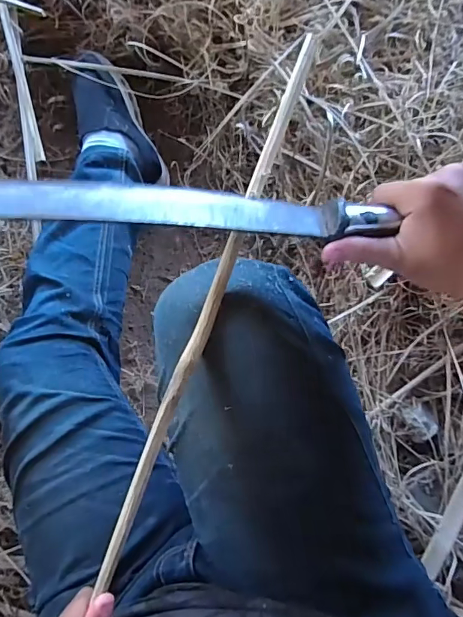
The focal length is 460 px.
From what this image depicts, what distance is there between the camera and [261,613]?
1.171ft

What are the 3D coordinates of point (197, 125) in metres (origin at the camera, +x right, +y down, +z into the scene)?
(-0.066, -0.331, 0.820)

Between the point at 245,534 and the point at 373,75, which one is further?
the point at 373,75

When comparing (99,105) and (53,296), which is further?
(99,105)

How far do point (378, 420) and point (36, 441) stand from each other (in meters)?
0.47

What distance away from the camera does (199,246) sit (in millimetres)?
790

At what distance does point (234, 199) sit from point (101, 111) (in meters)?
0.52

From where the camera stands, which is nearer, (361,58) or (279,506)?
(279,506)

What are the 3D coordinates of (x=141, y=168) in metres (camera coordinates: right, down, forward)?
(-0.147, -0.223, 0.718)

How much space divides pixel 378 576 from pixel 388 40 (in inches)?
27.68

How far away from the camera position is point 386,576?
1.237 feet

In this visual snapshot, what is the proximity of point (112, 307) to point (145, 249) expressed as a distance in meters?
0.19

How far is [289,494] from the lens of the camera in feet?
1.14

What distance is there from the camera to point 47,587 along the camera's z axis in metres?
0.46

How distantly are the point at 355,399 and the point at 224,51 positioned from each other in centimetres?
61.8

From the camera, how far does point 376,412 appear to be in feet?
2.28

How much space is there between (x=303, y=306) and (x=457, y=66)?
1.774ft

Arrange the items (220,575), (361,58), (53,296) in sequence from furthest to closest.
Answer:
1. (361,58)
2. (53,296)
3. (220,575)

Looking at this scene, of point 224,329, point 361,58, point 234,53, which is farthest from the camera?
point 234,53

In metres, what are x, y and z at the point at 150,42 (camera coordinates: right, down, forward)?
(-0.141, -0.451, 0.766)

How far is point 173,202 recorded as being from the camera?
30.7 cm

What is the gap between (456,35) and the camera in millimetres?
701

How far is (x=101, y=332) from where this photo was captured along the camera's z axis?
58.4 cm
